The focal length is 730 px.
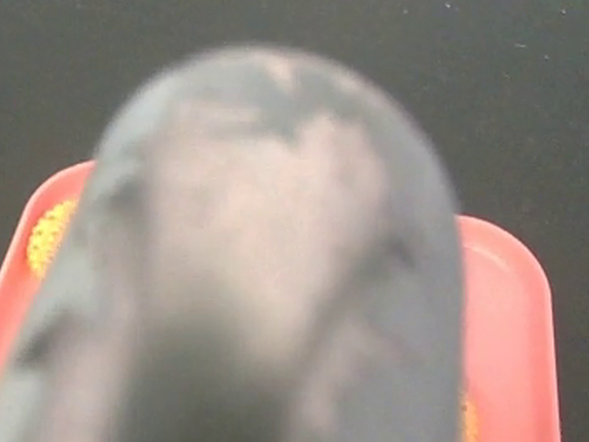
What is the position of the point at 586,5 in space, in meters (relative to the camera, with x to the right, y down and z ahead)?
(0.162, -0.120, 0.439)

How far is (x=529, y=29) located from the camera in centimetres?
42.1

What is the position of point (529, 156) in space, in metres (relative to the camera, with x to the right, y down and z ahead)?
(0.110, -0.030, 0.366)

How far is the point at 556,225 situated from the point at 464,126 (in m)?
0.066

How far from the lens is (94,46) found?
37.8 centimetres

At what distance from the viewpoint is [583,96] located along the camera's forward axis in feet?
1.293

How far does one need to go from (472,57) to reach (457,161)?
0.246 ft

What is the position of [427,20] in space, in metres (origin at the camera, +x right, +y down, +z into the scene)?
(0.071, -0.109, 0.417)

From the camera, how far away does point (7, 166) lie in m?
0.326

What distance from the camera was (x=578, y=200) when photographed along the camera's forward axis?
353 millimetres

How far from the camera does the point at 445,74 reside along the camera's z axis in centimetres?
39.3

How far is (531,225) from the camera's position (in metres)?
0.341

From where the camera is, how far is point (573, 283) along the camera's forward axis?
32.5 centimetres

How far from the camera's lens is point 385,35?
0.406 metres

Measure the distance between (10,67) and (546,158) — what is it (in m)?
0.270
